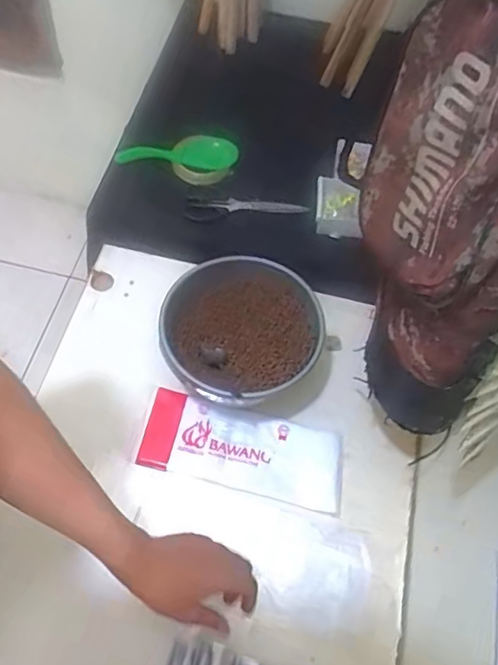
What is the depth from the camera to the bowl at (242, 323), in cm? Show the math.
Edge pixels: (158, 331), (325, 331)
Physical size across the line of sight ≈ 21.6 cm
Apparent size = 325 - 158 = 167 px
Focal length ≈ 560 px
Depth = focal length * physical size / apparent size = 560 * 21.6 / 167 = 72.4 cm
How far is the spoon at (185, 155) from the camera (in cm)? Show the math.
Edge pixels: (117, 151), (238, 159)
Physical size across the line of sight ≈ 19.4 cm
Apparent size = sqrt((238 - 117)^2 + (159 - 151)^2) = 121 px
Depth = focal length * physical size / apparent size = 560 * 19.4 / 121 = 89.8 cm
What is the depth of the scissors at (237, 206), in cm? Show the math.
Edge pixels: (185, 207), (308, 212)
Physical size across the line of sight ≈ 19.4 cm
Apparent size = sqrt((308 - 185)^2 + (212 - 207)^2) = 123 px
Depth = focal length * physical size / apparent size = 560 * 19.4 / 123 = 88.3 cm
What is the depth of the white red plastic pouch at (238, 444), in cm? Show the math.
Edge pixels: (144, 426), (341, 478)
Physical size across the line of sight ≈ 25.7 cm
Apparent size = sqrt((341 - 144)^2 + (478 - 426)^2) = 204 px
Depth = focal length * physical size / apparent size = 560 * 25.7 / 204 = 70.5 cm
